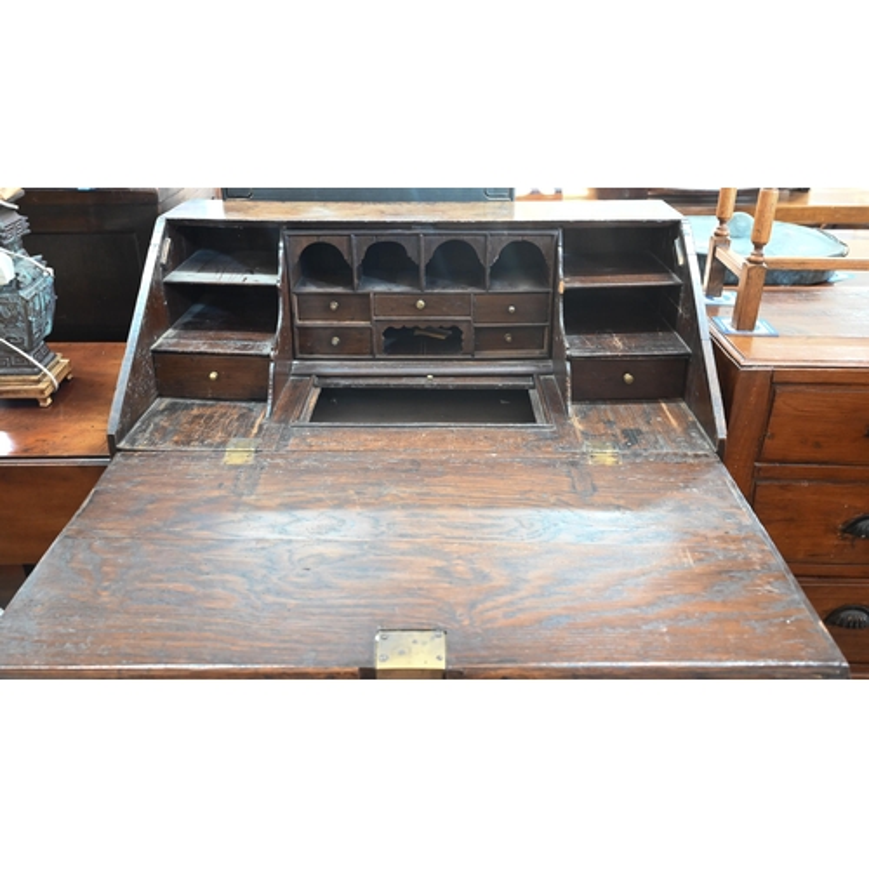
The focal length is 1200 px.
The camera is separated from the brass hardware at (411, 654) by 1451 millimeters.
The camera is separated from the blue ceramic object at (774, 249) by 2313 millimeters.
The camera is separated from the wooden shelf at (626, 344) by 1969 millimeters.
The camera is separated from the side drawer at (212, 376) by 1951 millimeters.
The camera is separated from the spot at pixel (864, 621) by 2046 millimeters.
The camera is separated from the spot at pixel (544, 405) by 1935 millimeters.
